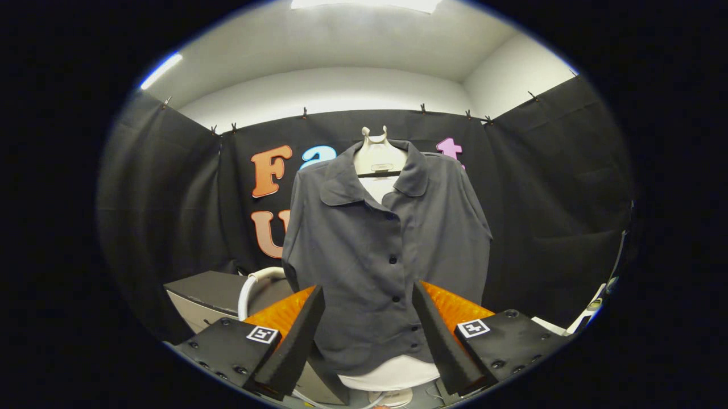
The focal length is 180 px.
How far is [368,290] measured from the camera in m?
0.337

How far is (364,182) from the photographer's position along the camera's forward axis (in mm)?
409

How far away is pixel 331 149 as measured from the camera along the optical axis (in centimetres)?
103.5

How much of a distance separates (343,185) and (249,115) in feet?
4.565

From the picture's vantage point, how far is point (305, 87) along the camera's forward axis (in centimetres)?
115.2

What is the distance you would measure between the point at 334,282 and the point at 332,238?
0.104 m

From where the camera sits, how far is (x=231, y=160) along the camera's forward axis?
944 millimetres

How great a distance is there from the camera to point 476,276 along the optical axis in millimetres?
339

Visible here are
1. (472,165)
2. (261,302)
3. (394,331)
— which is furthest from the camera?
(472,165)

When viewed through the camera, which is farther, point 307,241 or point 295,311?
point 307,241

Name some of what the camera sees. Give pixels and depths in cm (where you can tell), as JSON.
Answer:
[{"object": "white ceiling", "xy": [341, 56]}, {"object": "dark grey button-up shirt", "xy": [387, 244], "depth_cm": 36.1}, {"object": "pale mannequin torso", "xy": [380, 162], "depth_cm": 42.5}, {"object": "white curved hose", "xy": [244, 297]}]

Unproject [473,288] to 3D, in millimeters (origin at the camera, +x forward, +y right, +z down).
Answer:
(332, 242, 219)

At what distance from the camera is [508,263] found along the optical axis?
924 millimetres

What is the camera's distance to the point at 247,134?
98.5 cm

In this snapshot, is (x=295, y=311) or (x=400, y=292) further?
(x=400, y=292)

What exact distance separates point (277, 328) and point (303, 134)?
1203 millimetres

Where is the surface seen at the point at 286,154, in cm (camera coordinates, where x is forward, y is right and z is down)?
(101.6, -51.1, -36.6)

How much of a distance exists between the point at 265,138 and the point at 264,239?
76.9 cm
